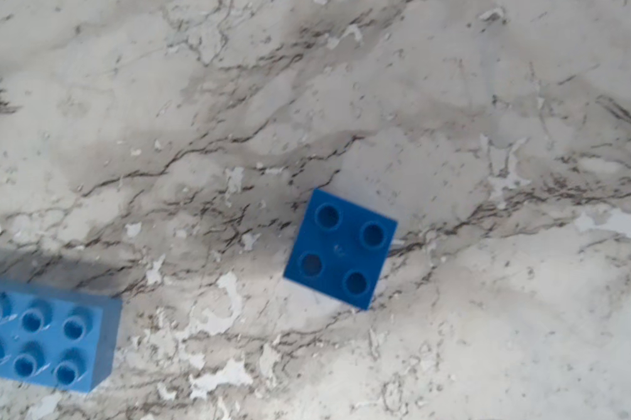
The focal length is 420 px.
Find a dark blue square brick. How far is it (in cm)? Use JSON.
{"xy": [341, 247], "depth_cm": 14.5}
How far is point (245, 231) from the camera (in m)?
0.183
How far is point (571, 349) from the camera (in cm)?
18.3
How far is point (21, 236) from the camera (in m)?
0.183
